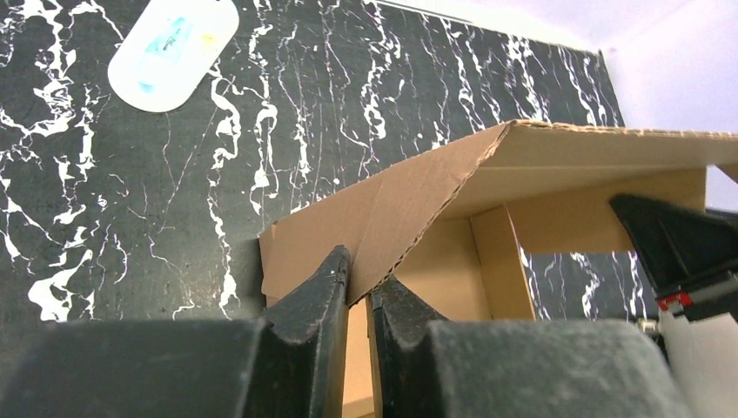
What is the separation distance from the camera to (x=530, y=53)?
0.63 metres

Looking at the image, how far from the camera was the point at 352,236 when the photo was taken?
0.490 feet

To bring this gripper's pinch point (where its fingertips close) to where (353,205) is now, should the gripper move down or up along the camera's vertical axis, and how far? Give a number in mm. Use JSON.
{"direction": "up", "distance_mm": 20}

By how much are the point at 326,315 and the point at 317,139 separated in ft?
1.13

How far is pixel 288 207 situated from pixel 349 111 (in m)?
0.14

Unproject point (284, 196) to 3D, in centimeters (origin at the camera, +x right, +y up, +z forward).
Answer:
(-7.8, 1.6, 37.6)

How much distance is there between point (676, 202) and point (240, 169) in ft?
1.18

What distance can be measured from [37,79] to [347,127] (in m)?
0.28

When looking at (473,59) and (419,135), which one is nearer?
(419,135)

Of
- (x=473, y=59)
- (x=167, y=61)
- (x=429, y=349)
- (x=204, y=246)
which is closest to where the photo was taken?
(x=429, y=349)

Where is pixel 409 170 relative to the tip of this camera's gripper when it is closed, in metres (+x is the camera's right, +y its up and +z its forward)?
(0.018, 0.032, -0.020)

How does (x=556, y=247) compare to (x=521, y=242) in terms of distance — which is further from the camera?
(x=521, y=242)

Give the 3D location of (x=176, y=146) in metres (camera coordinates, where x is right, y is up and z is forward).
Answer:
(-0.171, 0.061, 0.344)

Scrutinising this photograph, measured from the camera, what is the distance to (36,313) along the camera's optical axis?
271 mm

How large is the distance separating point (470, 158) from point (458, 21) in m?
0.55

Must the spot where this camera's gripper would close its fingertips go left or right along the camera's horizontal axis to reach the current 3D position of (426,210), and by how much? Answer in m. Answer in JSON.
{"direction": "right", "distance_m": 0.022}

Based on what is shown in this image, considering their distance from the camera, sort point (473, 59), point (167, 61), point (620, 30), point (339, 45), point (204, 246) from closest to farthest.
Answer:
point (204, 246) < point (167, 61) < point (339, 45) < point (473, 59) < point (620, 30)

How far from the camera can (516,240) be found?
404 mm

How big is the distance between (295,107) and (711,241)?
369 millimetres

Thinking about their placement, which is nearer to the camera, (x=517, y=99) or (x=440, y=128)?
(x=440, y=128)

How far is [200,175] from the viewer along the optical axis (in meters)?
0.35

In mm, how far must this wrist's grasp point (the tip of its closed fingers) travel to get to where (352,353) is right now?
235

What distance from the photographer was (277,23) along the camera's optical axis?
428mm

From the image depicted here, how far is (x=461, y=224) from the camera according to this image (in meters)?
0.44

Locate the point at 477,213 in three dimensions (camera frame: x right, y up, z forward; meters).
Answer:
(0.132, -0.001, 0.430)

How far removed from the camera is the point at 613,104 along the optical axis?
697 millimetres

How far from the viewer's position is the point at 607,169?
0.23 m
